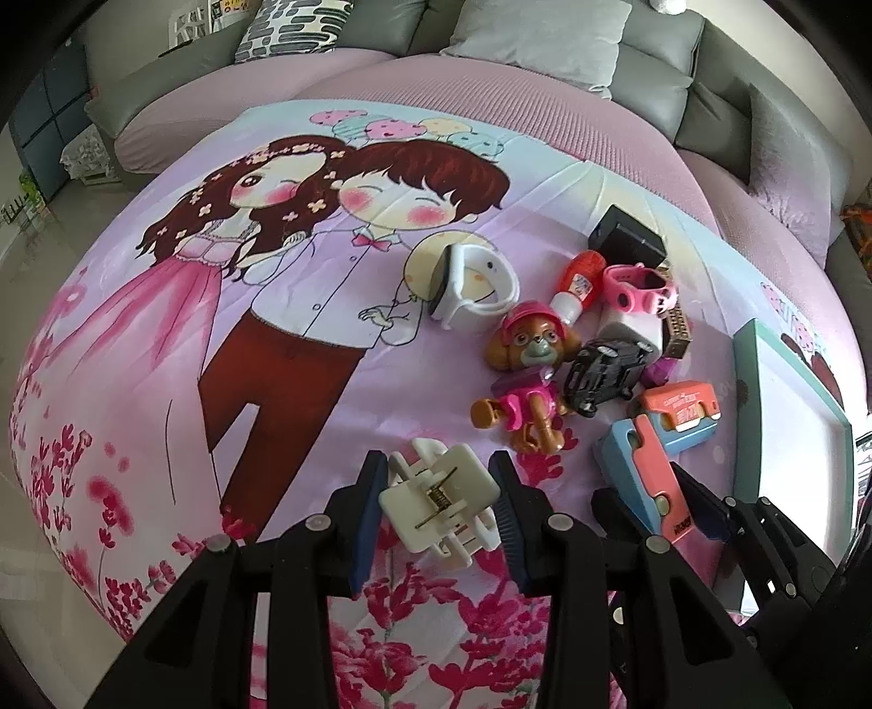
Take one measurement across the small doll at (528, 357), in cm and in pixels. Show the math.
Real size: about 7.4 cm
Edges: (513, 449), (538, 302)
Size in the image = sqrt((538 - 513)^2 + (449 - 302)^2) = 149 px
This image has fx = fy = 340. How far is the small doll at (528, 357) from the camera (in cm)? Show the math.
Depth = focal length * real size / size in the image = 340 * 7.4 / 149 = 16.9 cm
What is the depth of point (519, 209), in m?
0.237
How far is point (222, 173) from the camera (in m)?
0.235
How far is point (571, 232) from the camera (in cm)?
23.4
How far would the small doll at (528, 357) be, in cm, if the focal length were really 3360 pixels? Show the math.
Depth = focal length * real size / size in the image = 3360 * 7.4 / 149 = 166.9 cm
